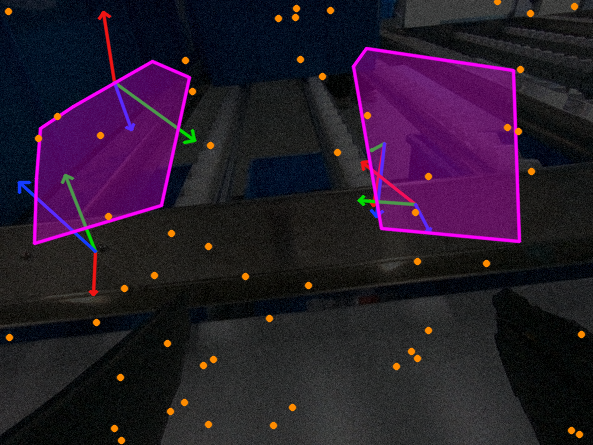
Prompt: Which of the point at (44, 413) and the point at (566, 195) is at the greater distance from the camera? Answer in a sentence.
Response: That would be the point at (566, 195).

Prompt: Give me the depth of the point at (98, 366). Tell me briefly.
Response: Approximately 7.2cm.

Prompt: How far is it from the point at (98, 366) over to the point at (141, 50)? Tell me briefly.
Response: Close to 66.2cm.

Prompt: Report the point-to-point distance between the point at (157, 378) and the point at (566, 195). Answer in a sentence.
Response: That's roughly 29.8cm.

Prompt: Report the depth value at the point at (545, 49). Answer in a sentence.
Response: I'd estimate 93.9cm.

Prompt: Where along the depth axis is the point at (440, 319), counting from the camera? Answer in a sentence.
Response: I'd say 38.0cm.

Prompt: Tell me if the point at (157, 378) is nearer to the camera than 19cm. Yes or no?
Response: yes

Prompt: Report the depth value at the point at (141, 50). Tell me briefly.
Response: Approximately 60.6cm.

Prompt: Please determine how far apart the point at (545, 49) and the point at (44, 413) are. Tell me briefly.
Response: Just about 120.4cm.

